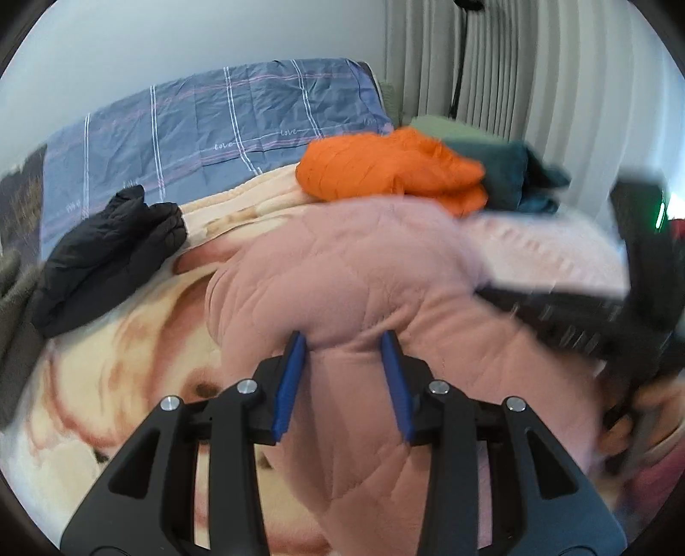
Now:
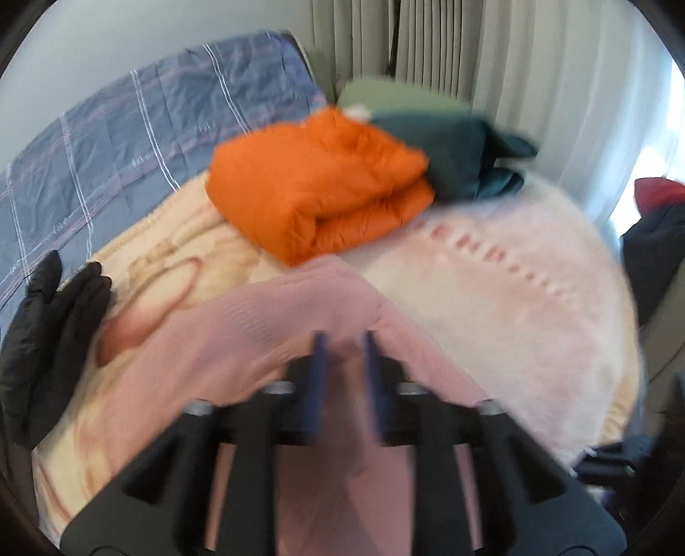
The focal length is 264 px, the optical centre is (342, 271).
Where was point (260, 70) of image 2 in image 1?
[338, 93]
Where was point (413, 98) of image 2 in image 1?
[471, 138]
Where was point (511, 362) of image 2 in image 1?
hidden
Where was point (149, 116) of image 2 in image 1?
[235, 110]
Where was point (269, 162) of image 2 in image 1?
[367, 151]
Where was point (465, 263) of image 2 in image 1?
[509, 247]
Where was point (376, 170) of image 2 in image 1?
[448, 169]
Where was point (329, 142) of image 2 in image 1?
[412, 148]
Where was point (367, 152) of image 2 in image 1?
[441, 158]
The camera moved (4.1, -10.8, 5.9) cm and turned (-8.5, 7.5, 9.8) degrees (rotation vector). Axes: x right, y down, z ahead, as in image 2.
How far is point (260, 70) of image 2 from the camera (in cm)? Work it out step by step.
Same point in image 1: (338, 93)
Lens distortion: too large to triangulate
Estimated depth: about 75.6 cm
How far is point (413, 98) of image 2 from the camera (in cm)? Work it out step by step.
Same point in image 1: (471, 138)
Lens distortion: too large to triangulate
Estimated depth: about 74.5 cm
